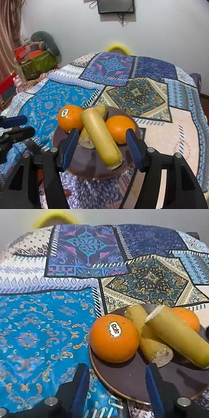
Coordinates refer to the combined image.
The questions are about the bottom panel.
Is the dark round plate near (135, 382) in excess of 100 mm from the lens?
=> yes
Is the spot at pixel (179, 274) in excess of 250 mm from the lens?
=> yes
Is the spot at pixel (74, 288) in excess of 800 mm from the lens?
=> no
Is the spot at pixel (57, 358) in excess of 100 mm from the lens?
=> yes
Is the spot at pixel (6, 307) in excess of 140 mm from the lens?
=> yes
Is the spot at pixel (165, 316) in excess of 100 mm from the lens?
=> yes
